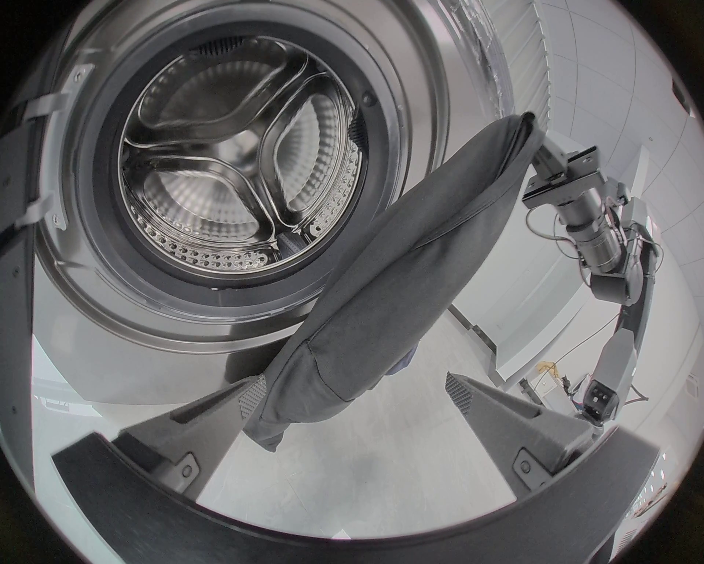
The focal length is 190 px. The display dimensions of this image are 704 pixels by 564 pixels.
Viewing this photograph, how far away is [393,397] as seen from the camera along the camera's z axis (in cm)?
66.3

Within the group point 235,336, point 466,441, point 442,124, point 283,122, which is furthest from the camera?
point 466,441

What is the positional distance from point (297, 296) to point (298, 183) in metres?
0.330

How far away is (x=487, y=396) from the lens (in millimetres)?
61

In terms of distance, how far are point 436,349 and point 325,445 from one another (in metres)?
1.025

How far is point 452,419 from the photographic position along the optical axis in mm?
715

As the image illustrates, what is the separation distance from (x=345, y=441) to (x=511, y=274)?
233.8cm

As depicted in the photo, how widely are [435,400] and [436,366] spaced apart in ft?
0.923

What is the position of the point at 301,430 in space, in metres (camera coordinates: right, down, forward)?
(-0.128, 0.381, 0.402)

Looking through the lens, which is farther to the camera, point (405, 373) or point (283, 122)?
point (405, 373)

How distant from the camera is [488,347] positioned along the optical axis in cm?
201.6

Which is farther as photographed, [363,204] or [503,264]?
[503,264]

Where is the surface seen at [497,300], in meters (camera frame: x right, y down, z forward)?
(1.726, 0.231, 1.895)

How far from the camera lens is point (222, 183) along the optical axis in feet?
1.102

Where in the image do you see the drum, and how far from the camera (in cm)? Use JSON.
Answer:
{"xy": [235, 161], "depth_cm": 31.3}

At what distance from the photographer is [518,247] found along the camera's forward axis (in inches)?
67.34

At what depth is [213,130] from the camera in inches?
9.77

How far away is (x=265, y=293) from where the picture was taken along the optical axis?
264mm
